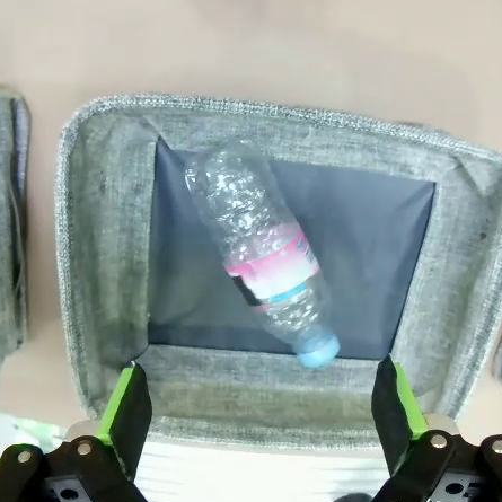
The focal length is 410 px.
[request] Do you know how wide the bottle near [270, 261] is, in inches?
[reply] 2.1 in
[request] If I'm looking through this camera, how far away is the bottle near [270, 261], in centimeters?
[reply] 25.1 cm
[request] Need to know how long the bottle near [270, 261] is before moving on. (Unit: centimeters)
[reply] 16.7 cm
